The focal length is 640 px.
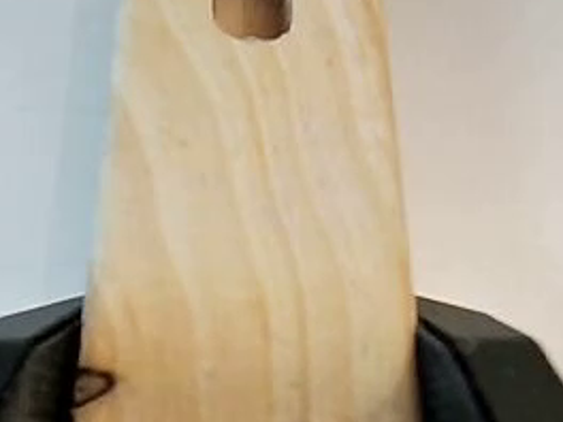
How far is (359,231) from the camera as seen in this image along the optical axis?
83mm

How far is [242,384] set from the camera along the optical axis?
7.2cm

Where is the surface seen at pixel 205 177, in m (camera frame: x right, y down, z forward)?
(-0.010, -0.004, 0.085)

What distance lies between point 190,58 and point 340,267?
0.122 ft

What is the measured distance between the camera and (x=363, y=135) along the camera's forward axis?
0.090m

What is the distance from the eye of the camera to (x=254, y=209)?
0.083 m

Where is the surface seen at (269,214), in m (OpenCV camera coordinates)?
(-0.002, 0.001, 0.083)

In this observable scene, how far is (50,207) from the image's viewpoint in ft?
0.389

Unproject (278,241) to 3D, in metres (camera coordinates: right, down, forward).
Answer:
(0.000, 0.004, 0.082)

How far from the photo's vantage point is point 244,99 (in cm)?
9.1

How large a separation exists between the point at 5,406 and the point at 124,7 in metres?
0.060

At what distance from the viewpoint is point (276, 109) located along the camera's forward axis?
0.296ft

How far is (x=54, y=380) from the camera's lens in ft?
0.235

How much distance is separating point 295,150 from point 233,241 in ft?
0.052

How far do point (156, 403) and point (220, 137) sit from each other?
37mm

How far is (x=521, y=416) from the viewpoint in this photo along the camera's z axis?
0.062 meters
